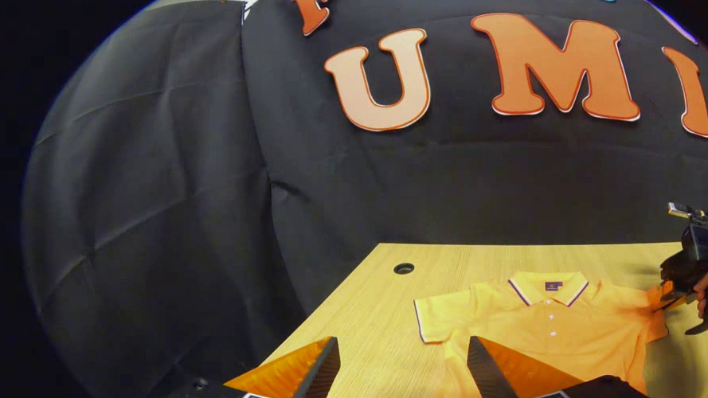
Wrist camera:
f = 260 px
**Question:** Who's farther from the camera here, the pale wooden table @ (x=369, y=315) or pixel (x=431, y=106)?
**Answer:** Pixel (x=431, y=106).

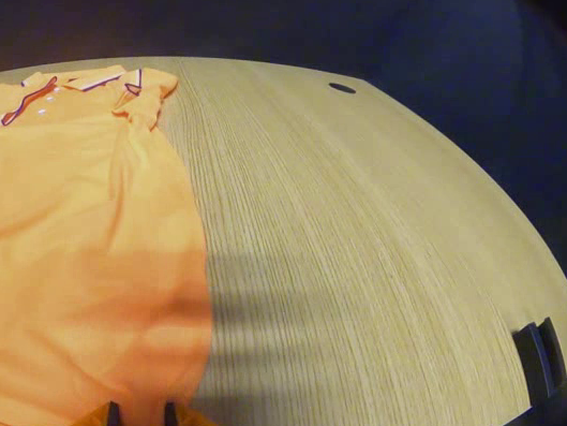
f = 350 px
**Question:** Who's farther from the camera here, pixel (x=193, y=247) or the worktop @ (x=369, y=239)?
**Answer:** The worktop @ (x=369, y=239).

